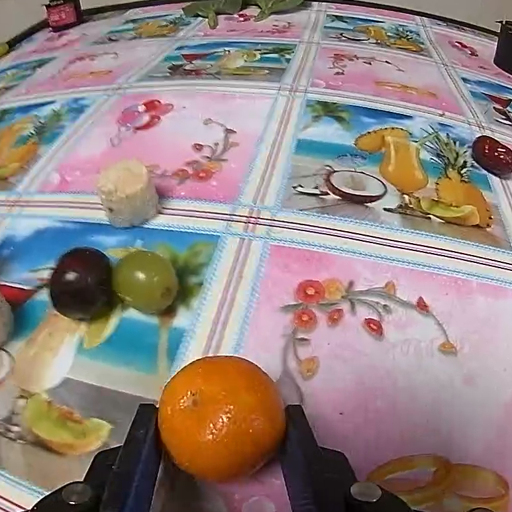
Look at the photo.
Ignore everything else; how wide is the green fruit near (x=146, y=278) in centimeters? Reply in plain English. 2.7 cm or so.
